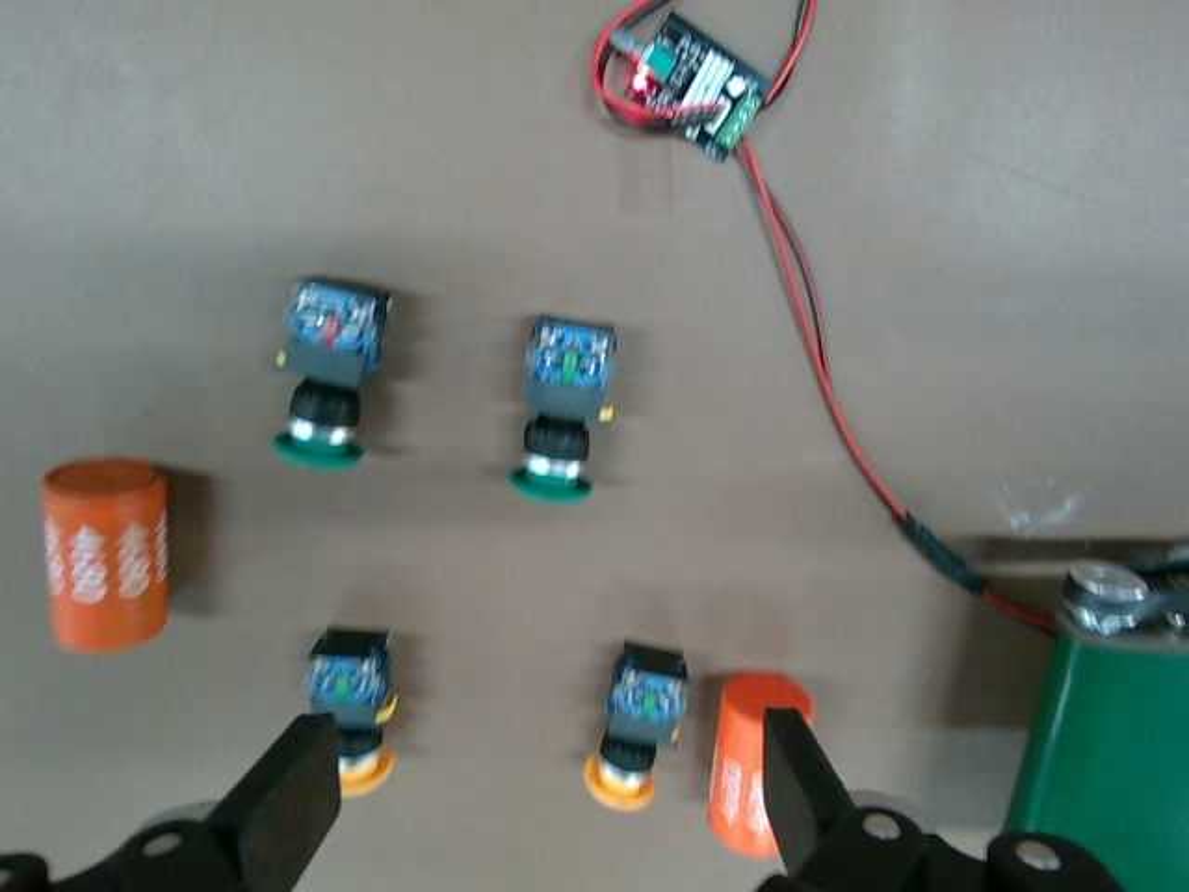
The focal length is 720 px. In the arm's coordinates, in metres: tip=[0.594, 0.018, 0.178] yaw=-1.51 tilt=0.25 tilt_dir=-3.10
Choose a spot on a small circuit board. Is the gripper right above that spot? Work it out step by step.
Small circuit board: at (688, 84)
Where the gripper would land: (578, 471)
Gap right in the image ≈ 0.047 m
Gap up in the image ≈ 0.155 m
Image right, in the arm's axes = (cos(yaw), sin(yaw)) = (cos(-1.51), sin(-1.51)) = (0.061, -0.998)
Image up, in the arm's axes = (-sin(yaw), cos(yaw)) = (0.998, 0.061)
Move = gap right * image right + gap up * image up = 0.047 * (0.061, -0.998) + 0.155 * (0.998, 0.061) = (0.158, -0.037) m
New position = tip + move = (0.594, 0.018) + (0.158, -0.037) = (0.752, -0.019) m
Distance to move = sqrt(0.158^2 + (-0.037)^2) = 0.162 m
Lined up (within 0.02 m)? 0.162 >= 0.02, so no
